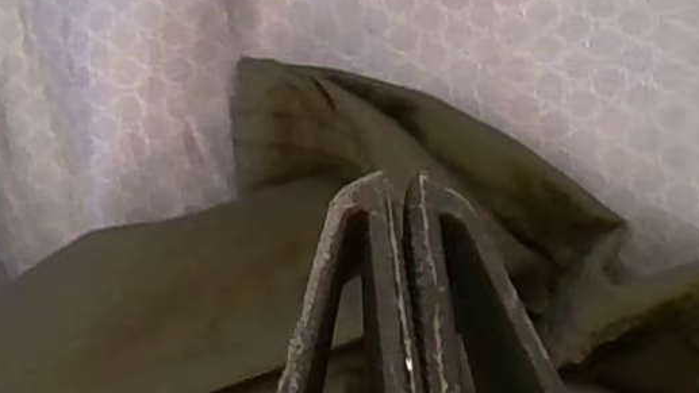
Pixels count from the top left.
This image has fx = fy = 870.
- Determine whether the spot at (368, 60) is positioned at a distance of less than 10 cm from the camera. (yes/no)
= No.
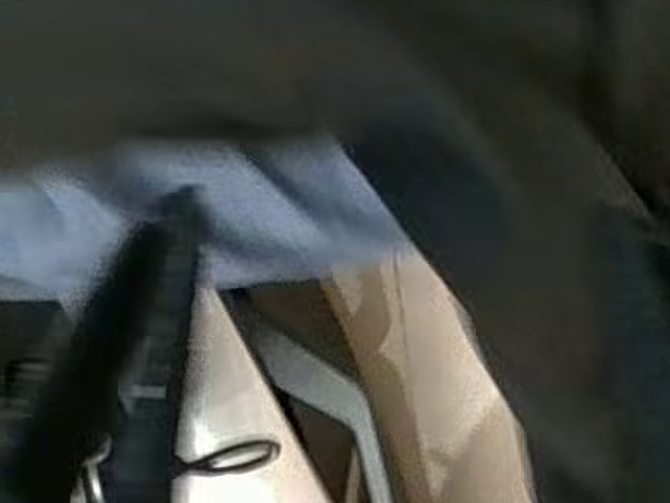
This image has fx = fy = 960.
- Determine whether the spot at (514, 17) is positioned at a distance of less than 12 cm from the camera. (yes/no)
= No.
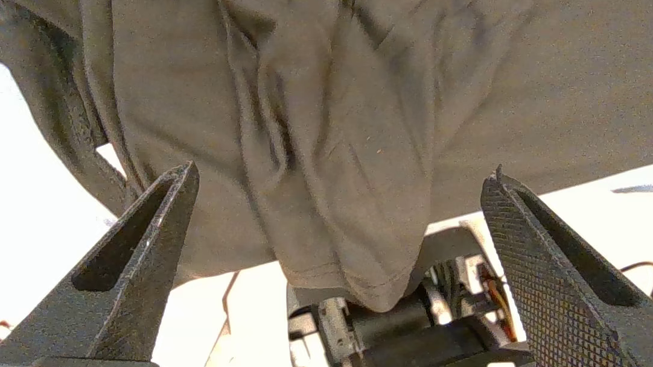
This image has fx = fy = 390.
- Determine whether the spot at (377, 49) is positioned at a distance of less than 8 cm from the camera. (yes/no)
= No.
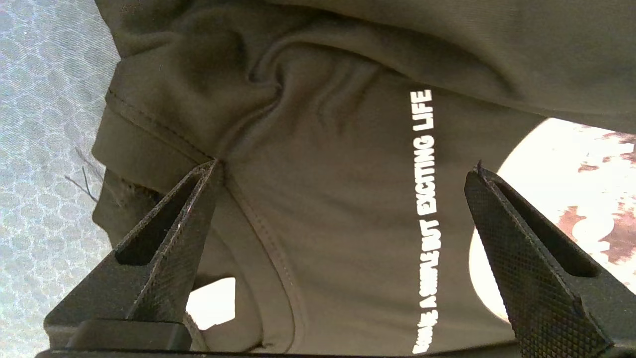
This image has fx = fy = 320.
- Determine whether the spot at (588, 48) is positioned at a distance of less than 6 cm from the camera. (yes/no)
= No.
